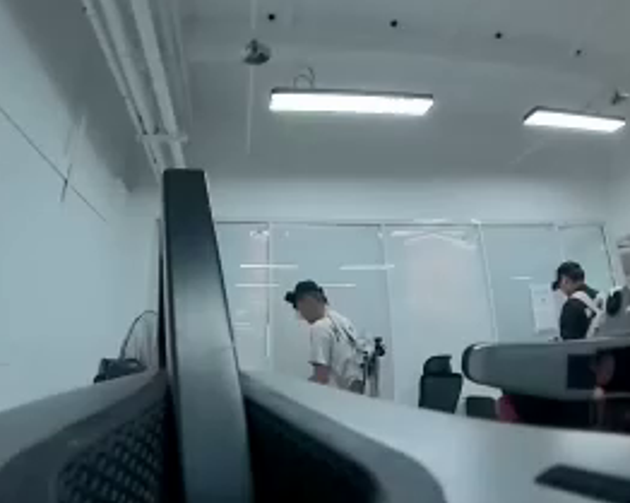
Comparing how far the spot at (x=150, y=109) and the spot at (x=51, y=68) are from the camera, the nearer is the spot at (x=51, y=68).
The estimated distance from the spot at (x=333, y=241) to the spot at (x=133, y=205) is 1.94 meters.
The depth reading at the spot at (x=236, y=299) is 3.18 meters.
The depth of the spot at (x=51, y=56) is 1.46 meters.
